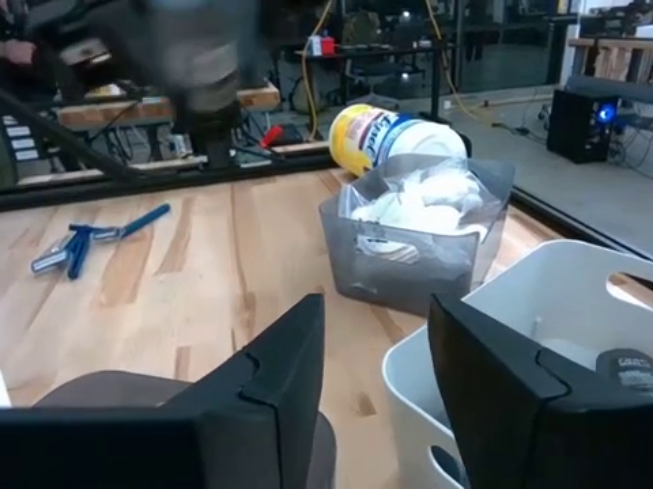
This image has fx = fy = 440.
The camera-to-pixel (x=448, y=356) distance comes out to 9.1 centimeters.
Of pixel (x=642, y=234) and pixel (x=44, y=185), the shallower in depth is pixel (x=44, y=185).
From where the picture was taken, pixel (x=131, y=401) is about 21.1 centimeters away.
